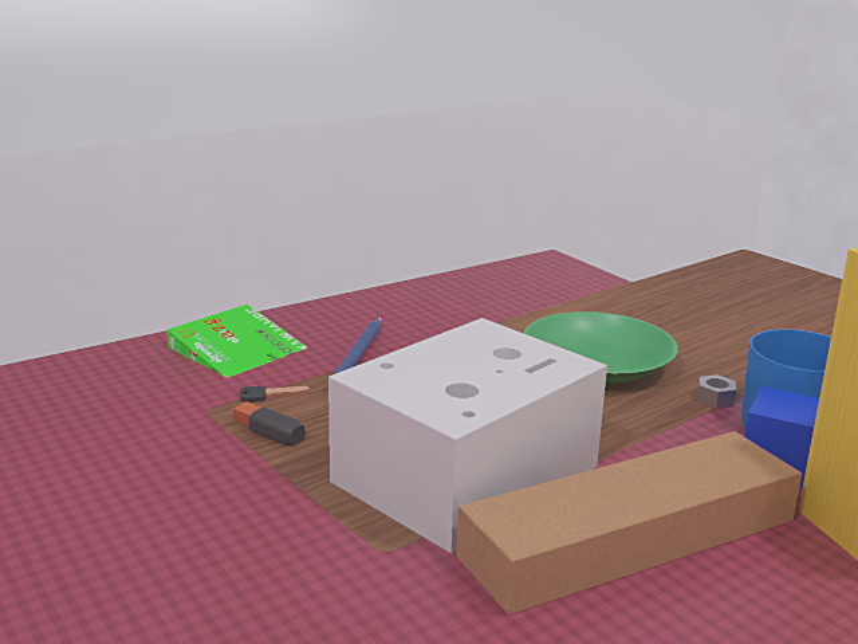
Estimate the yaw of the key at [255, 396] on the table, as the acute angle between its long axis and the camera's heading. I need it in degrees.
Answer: 77
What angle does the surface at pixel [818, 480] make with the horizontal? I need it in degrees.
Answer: 90
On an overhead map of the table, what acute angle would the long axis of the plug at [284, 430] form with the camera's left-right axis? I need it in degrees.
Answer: 35
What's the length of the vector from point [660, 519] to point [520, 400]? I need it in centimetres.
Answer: 10.1
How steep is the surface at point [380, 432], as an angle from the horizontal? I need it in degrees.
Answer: 90
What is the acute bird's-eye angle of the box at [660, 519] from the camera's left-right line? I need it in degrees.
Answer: 28
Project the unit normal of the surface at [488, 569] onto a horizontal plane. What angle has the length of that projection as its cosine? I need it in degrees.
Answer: 0
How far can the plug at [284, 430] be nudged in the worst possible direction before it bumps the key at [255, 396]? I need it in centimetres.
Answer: 2.4
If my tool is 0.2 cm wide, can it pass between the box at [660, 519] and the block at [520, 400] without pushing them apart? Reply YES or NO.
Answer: YES
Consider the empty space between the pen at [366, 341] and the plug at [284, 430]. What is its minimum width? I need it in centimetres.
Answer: 6.1
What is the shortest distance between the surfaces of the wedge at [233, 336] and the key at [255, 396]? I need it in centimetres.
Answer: 2.9
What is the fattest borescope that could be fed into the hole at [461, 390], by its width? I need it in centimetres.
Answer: 2.0
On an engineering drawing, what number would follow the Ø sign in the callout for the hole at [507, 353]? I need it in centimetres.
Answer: 1.8
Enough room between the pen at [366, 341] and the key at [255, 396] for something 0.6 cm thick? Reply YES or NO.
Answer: YES
